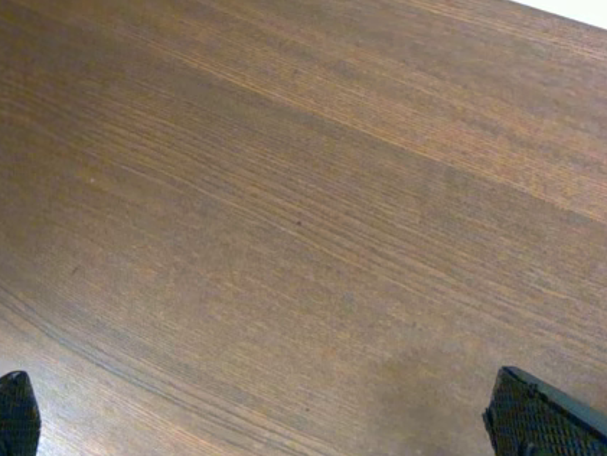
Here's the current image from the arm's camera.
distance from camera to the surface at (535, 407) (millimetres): 83
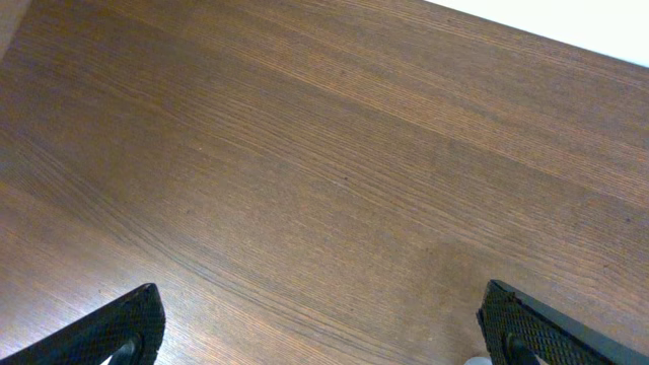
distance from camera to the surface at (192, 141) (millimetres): 422
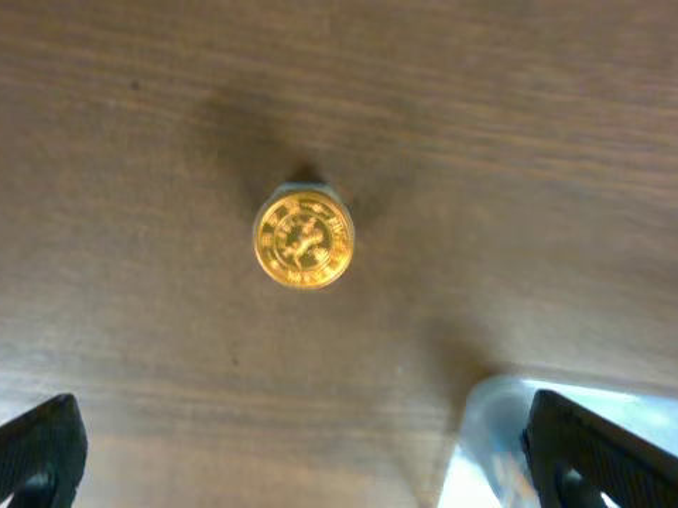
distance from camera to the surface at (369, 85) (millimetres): 221
